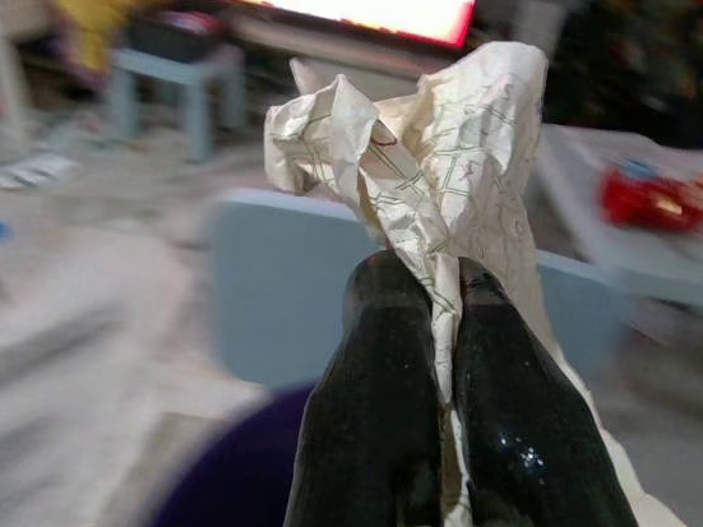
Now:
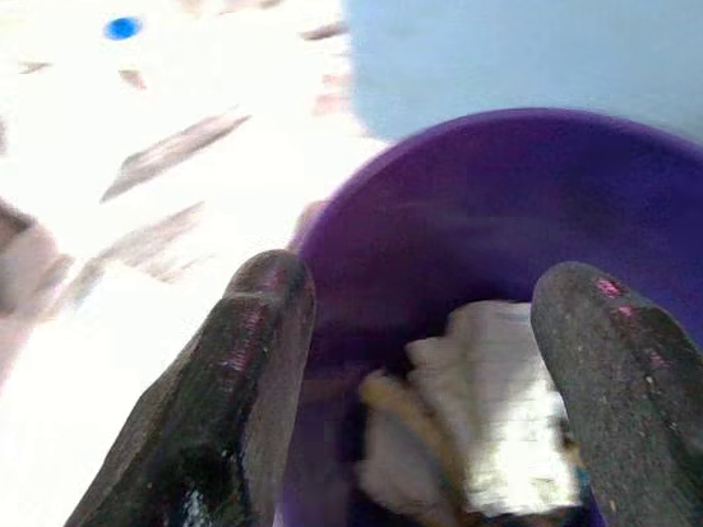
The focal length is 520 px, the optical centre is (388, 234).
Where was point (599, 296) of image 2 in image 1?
on the gripper
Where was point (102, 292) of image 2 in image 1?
out of view
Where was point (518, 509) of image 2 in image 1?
out of view
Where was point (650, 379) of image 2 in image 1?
on the gripper
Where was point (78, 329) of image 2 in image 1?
out of view
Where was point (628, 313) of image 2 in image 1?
on the gripper
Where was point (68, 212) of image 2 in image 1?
out of view
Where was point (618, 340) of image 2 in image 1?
on the gripper
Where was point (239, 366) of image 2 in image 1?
on the gripper
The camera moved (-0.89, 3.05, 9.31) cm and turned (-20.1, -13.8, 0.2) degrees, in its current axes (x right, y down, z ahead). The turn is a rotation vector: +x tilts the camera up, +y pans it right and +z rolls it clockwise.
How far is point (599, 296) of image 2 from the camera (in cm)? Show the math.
In image 1: it moves with the camera, so can't triangulate
Depth ~ 8.3 cm
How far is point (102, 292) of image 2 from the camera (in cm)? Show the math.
In image 1: out of view, so can't triangulate
Depth ~ 86.6 cm
